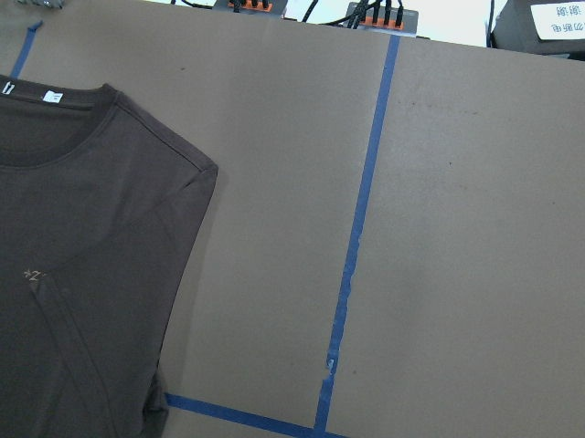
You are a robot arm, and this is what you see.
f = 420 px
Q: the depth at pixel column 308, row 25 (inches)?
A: 18.2 in.
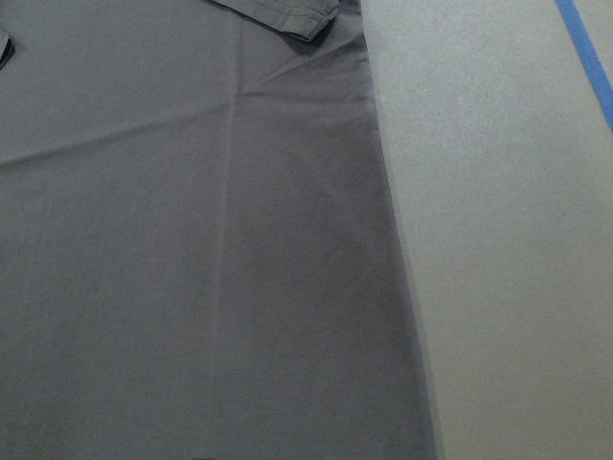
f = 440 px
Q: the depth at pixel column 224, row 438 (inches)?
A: 10.5 in.
